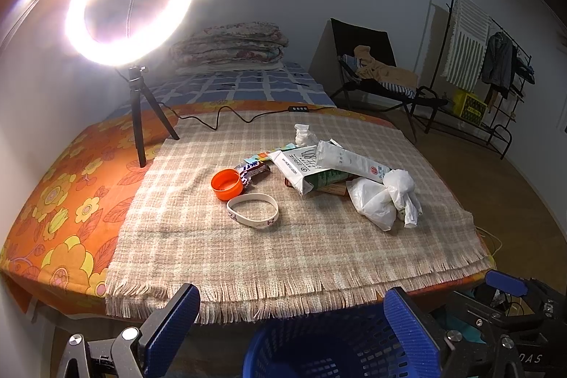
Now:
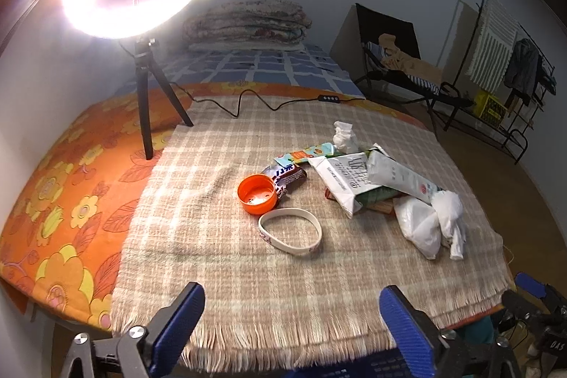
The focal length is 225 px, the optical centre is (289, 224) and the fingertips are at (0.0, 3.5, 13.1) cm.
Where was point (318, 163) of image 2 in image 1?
[276, 156]
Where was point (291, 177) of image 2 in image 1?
[256, 171]
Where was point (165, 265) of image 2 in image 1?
[153, 241]
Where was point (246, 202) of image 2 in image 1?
[217, 190]
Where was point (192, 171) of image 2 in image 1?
[177, 173]
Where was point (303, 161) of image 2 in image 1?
[267, 159]
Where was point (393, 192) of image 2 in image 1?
[343, 174]
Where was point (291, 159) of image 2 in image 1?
[258, 158]
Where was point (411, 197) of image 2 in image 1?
[362, 178]
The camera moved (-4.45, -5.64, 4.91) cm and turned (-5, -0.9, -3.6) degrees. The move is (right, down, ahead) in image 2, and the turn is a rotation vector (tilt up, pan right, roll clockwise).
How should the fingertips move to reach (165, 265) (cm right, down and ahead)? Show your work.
Match in image 1: (153, 241)
Lens distortion: too large to triangulate
Depth ≈ 21.6 cm
Right of the camera ≈ -13.6 cm
Down from the camera ≈ 4.6 cm
From the fingertips = (right, down, depth) - fingertips = (-13.6, 4.6, 21.6) - (0.0, 3.5, 13.1) = (-13.6, 1.1, 8.5) cm
Between the fingers? no
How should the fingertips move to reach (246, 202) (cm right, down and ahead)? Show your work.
Match in image 1: (217, 190)
Lens distortion: small
With the camera's turn undone = (217, 190) rotated by (5, 0.9, 3.6) degrees = (223, 165)
Disparity in y = 165 - 202 = -37 px
Pixels from centre = 165 - 224 = -59 px
Depth = (focal length · move down - pixels from centre · move ahead) / disparity = (225 · (-5.64) - (-59) · 4.91) / (-37) = (-1269 - (-289.69)) / (-37) = -979.31 / (-37) = 26.5 cm
Right of the camera = (x - centre x) · depth / focal length = (246 - 289) · 26.5 / 225 = -5.1 cm
Down from the camera = (y - centre y) · depth / focal length = (202 - 224) · 26.5 / 225 = -2.6 cm
From the fingertips = (right, down, depth) - fingertips = (-5.1, -2.6, 26.5) - (0.0, 3.5, 13.1) = (-5.1, -6.1, 13.4) cm
Between the fingers? no
